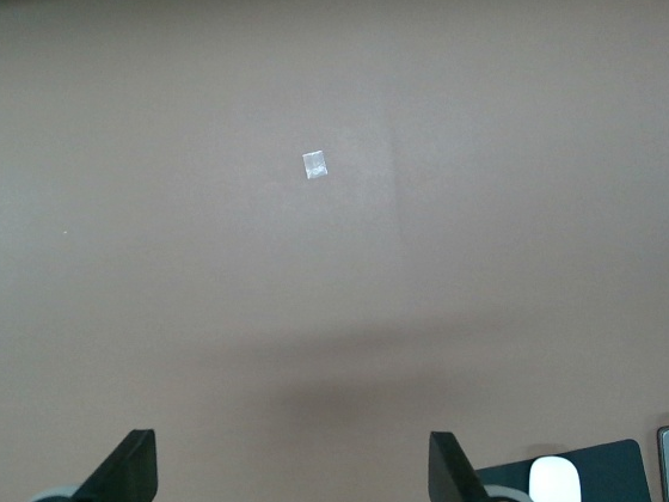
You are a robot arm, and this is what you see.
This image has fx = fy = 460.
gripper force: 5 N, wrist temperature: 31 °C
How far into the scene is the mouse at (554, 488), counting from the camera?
21.5 inches
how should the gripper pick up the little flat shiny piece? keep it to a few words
pinch it gently by the edges
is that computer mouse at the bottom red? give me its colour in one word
white
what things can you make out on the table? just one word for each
mouse, mousepad, square
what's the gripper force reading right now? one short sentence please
the gripper force is 5 N.
